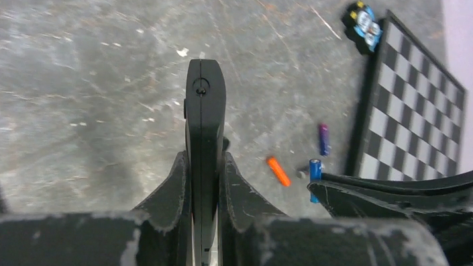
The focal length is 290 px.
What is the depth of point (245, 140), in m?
0.332
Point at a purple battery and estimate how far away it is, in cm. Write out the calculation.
Position in the image: (323, 128)
Edges: (323, 123), (324, 156)
Size in pixels = √((324 - 323)² + (156 - 123)²) = 33 px
Physical size ≈ 4.3 cm
Depth = focal length · physical size / size in pixels = 290 · 4.3 / 33 = 37.8 cm
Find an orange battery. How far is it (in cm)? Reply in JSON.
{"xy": [272, 161], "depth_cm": 34.1}
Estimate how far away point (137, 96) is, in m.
0.271
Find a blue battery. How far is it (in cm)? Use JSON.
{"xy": [315, 165], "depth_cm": 26.2}
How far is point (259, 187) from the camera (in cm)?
34.0
